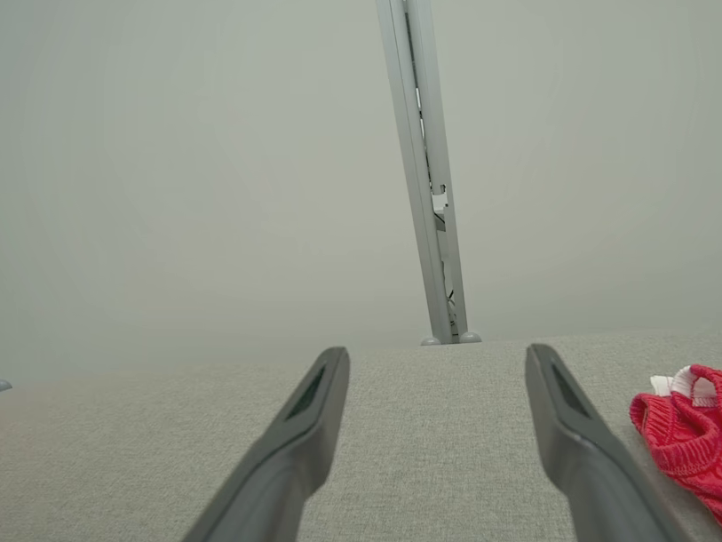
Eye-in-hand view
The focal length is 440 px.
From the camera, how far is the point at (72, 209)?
856 mm

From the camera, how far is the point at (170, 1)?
713 mm

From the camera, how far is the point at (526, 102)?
627 mm

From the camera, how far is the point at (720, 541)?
175 mm

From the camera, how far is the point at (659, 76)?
566 mm

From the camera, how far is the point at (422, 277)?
737 mm

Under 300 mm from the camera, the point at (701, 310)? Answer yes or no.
no

